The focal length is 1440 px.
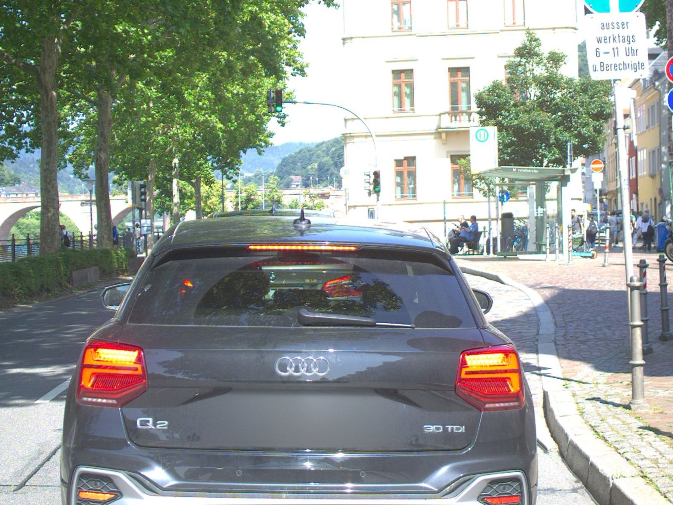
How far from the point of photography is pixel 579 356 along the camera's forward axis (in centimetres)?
1417

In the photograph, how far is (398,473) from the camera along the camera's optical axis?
16.1 feet

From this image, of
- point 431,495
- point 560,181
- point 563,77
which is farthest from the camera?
point 563,77

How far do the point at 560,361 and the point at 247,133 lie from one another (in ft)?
216

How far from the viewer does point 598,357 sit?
1413 centimetres

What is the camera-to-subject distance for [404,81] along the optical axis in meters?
69.0

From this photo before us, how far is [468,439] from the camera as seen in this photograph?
4993 mm

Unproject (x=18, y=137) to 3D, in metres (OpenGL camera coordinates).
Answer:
(-10.61, 3.81, -48.02)

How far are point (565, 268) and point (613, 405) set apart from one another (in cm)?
2016

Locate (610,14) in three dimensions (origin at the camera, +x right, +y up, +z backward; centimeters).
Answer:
(208, 179, -1098)

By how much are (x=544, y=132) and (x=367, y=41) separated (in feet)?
90.2

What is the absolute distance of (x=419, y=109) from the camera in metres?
69.1

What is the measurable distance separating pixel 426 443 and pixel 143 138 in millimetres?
66919

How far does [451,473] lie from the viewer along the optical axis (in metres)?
4.90

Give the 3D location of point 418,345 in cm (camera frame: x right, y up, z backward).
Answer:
(28, -32, -495)

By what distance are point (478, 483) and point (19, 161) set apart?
4900cm

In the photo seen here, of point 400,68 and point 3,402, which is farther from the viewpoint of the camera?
point 400,68

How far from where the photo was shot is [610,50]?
10977 mm

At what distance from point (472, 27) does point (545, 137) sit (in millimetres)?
26386

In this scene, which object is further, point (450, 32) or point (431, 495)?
point (450, 32)

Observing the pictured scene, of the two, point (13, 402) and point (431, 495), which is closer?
point (431, 495)

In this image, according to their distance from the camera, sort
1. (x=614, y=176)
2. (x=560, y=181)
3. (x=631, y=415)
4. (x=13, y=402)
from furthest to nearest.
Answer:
1. (x=614, y=176)
2. (x=560, y=181)
3. (x=13, y=402)
4. (x=631, y=415)

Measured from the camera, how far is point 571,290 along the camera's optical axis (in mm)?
24065
